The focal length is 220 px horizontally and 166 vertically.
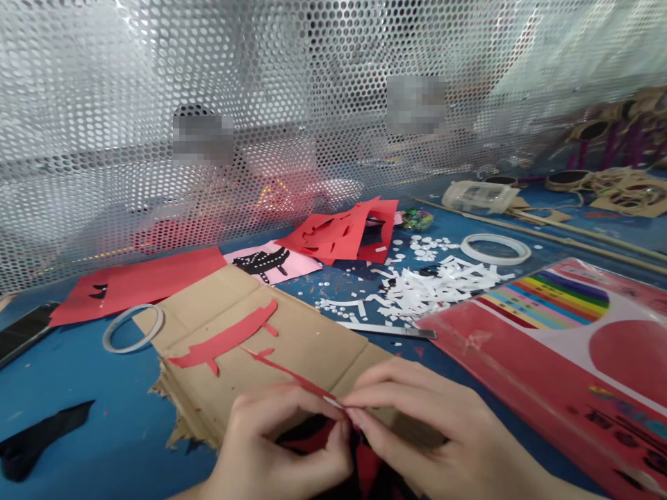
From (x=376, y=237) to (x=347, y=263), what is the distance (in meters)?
0.11

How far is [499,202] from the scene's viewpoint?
20.53 inches

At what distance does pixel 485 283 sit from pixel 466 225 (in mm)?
212

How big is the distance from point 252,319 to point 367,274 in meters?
0.20

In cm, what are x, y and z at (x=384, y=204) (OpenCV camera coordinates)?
(8.5, -10.5, 40.3)

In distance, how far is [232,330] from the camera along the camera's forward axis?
0.28 metres

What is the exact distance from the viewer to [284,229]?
20.39 inches

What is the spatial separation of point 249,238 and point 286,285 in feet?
0.69

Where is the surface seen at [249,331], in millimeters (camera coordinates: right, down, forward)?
(-112, 143, 277)

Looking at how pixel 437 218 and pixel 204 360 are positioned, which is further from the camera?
pixel 437 218

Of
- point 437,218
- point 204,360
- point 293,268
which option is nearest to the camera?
point 204,360

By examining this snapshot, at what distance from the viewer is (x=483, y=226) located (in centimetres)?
52.3

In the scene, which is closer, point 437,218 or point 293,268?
point 293,268

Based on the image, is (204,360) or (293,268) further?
(293,268)

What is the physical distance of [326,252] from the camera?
0.40 m

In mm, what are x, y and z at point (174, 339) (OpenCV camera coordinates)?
(-212, 160, 262)

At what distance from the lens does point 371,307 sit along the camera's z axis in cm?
32.5

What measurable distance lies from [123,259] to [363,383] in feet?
1.75

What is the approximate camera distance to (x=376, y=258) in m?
0.41

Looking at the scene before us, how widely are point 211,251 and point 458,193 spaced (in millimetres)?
574

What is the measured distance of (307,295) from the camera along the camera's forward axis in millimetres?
341

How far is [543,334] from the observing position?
298 millimetres

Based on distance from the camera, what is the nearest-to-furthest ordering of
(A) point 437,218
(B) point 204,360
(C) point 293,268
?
(B) point 204,360 < (C) point 293,268 < (A) point 437,218
